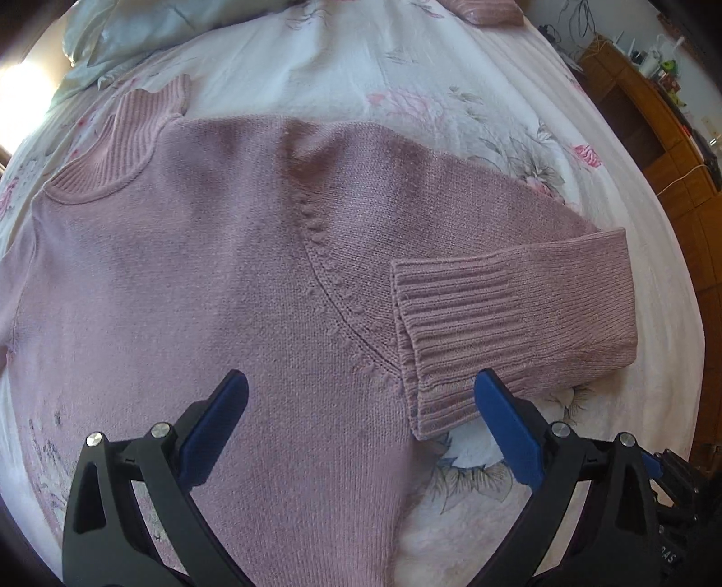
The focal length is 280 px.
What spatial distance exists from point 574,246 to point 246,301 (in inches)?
9.51

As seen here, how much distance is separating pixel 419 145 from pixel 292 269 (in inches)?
4.74

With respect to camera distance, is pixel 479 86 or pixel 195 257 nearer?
pixel 195 257

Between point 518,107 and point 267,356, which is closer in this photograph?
point 267,356

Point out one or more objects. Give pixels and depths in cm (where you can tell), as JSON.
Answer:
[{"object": "pink sweater", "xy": [217, 271], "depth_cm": 14.3}, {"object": "wooden cabinet", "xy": [654, 127]}]

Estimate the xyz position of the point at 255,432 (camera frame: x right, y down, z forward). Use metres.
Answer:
(-0.058, 0.073, 0.129)

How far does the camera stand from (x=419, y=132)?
0.179 m

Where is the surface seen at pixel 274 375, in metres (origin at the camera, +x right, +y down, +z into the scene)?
(-0.047, 0.041, 0.137)

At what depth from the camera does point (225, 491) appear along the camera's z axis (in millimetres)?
117

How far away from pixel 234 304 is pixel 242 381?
5.4 cm

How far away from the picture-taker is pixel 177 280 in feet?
0.458

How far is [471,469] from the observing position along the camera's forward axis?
0.138 m

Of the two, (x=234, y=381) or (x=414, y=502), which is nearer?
(x=234, y=381)

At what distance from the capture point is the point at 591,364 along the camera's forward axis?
143 mm

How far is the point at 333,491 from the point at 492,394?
10.0 cm

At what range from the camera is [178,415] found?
0.409ft

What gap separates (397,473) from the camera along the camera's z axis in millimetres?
128

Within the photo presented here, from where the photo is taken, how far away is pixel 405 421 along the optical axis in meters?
0.136
